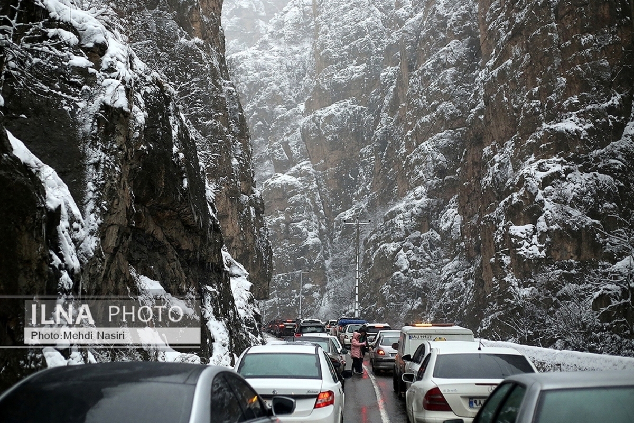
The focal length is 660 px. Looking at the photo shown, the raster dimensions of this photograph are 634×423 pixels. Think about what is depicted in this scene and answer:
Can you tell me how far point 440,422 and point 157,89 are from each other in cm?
1301

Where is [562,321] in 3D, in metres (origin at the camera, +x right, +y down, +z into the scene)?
(9.44, 4.21, 25.14)

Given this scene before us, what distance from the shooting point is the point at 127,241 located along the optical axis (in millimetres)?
14625

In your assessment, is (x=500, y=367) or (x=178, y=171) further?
(x=178, y=171)

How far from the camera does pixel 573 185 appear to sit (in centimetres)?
3788

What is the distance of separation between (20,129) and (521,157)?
37861 millimetres

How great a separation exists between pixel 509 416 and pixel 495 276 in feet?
136

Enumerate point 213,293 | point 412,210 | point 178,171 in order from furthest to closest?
point 412,210
point 213,293
point 178,171

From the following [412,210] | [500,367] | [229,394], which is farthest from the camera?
[412,210]

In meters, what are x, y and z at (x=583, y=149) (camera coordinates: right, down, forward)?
(15.70, -3.63, 38.59)

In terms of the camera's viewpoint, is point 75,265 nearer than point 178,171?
Yes

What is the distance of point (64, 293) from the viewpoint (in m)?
9.61

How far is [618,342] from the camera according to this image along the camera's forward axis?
77.4 feet

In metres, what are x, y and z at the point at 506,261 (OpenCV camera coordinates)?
(12.46, 3.28, 43.09)

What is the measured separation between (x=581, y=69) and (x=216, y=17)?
2689 centimetres

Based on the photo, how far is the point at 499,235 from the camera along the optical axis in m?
44.6

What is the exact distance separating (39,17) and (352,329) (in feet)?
87.0

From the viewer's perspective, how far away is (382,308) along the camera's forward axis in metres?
74.1

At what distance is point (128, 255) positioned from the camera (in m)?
16.6

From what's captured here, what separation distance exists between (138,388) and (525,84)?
45.9m

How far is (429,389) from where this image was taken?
857cm

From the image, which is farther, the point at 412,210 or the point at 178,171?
the point at 412,210

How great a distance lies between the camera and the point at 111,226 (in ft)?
40.7
